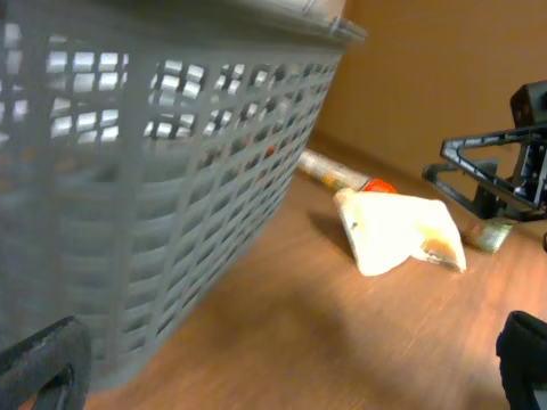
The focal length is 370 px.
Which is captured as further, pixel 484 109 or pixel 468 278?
pixel 484 109

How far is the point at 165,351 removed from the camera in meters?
0.32

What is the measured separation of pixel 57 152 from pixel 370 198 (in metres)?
0.47

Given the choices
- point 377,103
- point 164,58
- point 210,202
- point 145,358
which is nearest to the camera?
point 164,58

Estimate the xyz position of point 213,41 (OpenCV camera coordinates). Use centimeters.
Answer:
(-2.7, -7.4, 17.2)

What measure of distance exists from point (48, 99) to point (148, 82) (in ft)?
0.13

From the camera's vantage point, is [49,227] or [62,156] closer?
[62,156]

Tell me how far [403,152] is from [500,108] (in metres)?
0.26

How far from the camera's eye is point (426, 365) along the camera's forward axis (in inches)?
14.75

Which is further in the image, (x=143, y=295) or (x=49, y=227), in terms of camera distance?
(x=143, y=295)

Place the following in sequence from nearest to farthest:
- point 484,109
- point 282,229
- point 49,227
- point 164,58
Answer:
point 164,58 → point 49,227 → point 282,229 → point 484,109

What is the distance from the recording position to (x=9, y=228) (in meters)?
0.20

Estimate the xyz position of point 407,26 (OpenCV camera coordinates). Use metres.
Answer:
(0.345, -0.460, 0.920)

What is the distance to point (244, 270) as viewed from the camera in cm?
44.5

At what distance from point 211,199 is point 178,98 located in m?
0.09

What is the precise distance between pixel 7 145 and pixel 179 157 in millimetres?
70

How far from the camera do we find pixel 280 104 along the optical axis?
0.29 metres

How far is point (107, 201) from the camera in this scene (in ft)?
0.58

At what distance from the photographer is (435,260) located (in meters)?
0.57

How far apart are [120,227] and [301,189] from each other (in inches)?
20.69

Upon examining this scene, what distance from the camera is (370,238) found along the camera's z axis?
1.724 ft

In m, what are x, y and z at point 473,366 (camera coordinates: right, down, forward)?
(0.221, 0.179, 0.386)

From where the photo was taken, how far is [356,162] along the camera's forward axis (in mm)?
947
